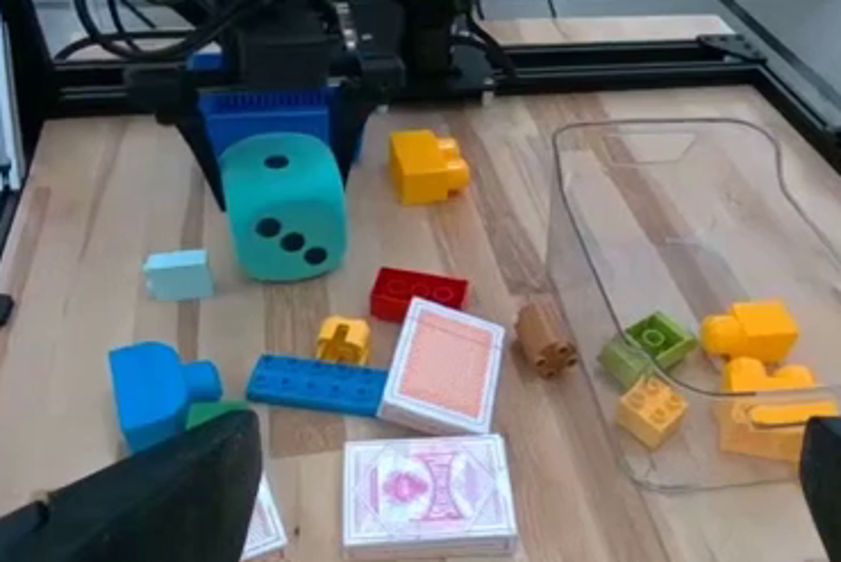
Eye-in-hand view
**Question:** From which side of the photo should a sideways-moving cover start so that the yellow brick at (651, 406) stays visible longer than the teal die at (280, 174), right or left?
A) right
B) left
**Answer:** B) left

**Question:** If a gradient fades the image to black at its bottom edge, which of the yellow brick at (651, 406) or the teal die at (280, 174) would be dimmed more?
A) the yellow brick
B) the teal die
**Answer:** A) the yellow brick

**Question:** With x increasing rightward in the image, would sorting the list [the yellow brick at (651, 406), the teal die at (280, 174)] by descending x leave it unchanged?
A) yes
B) no
**Answer:** A) yes

